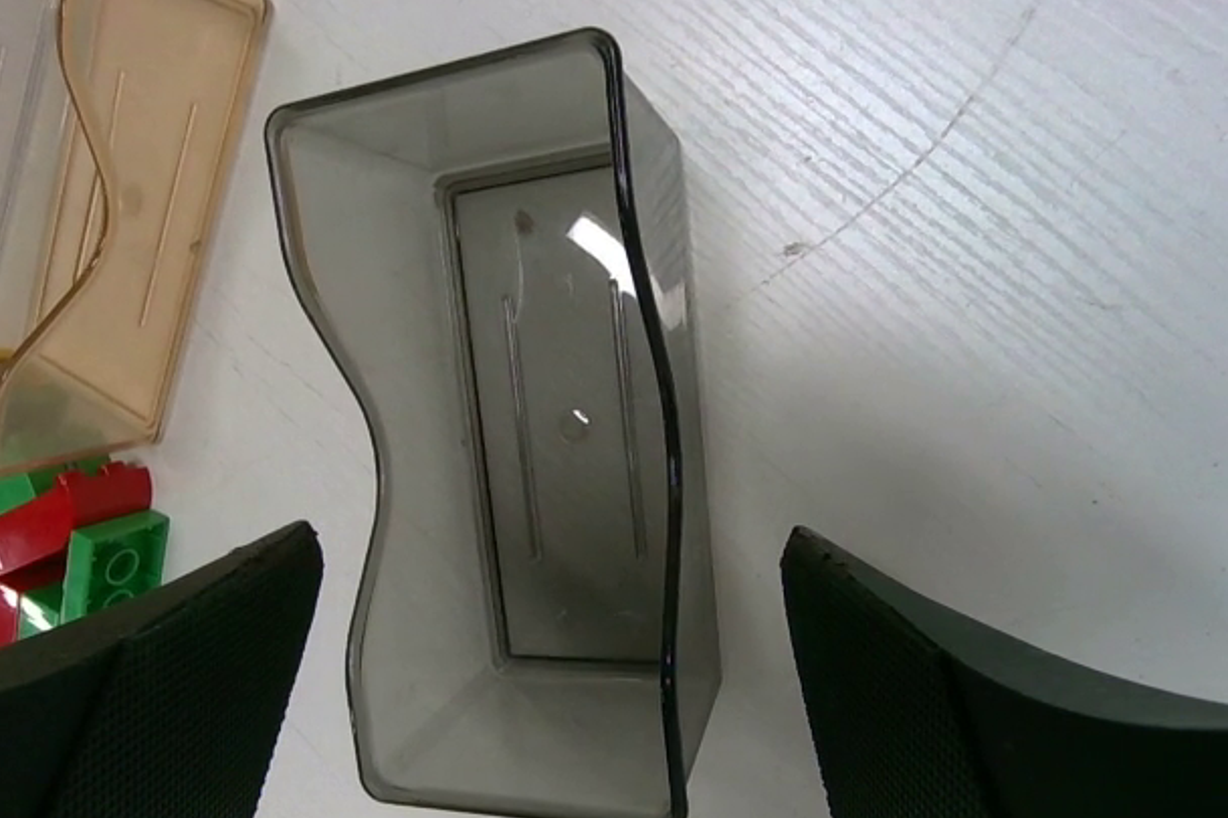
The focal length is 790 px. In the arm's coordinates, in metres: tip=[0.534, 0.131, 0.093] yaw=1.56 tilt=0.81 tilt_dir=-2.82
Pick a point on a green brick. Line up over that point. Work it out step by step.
Green brick: pixel (118, 556)
Spot straight below the gripper: (650, 482)
Error right in the image ~ -0.181 m
Error up in the image ~ -0.034 m
Image right, in the arm's axes = (cos(yaw), sin(yaw)) = (cos(1.56), sin(1.56)) = (0.011, 1.000)
Image up, in the arm's axes = (-sin(yaw), cos(yaw)) = (-1.000, 0.011)
Move = error right * image right + error up * image up = -0.181 * (0.011, 1.000) + (-0.034) * (-1.000, 0.011) = (0.032, -0.181) m
Goal = tip + move = (0.534, 0.131) + (0.032, -0.181) = (0.566, -0.050) m
Distance to move = sqrt(0.032**2 + (-0.181)**2) = 0.184 m
Already lined up (within 0.02 m)? 0.184 >= 0.02, so no
